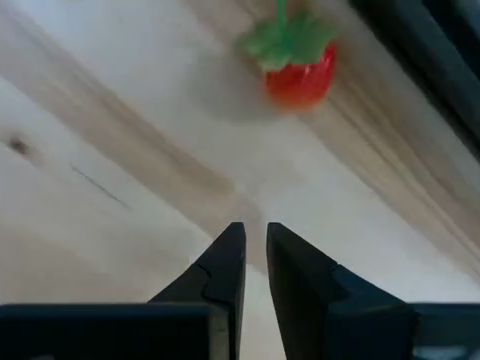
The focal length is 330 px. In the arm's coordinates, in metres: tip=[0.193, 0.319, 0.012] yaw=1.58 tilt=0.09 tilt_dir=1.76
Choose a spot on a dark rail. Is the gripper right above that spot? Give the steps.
Dark rail: pixel (469, 111)
Going straight down, the gripper lands at: (251, 211)
Error right in the image: about 0.076 m
Error up in the image: about 0.040 m
Image right, in the arm's axes = (cos(yaw), sin(yaw)) = (cos(1.58), sin(1.58)) = (-0.009, 1.000)
Image up, in the arm's axes = (-sin(yaw), cos(yaw)) = (-1.000, -0.009)
Move = error right * image right + error up * image up = 0.076 * (-0.009, 1.000) + 0.040 * (-1.000, -0.009) = (-0.041, 0.076) m
Target = tip + move = (0.193, 0.319) + (-0.041, 0.076) = (0.152, 0.395) m
Distance to move = sqrt((-0.041)^2 + 0.076^2) = 0.086 m
Lined up (within 0.02 m)? 0.086 >= 0.02, so no
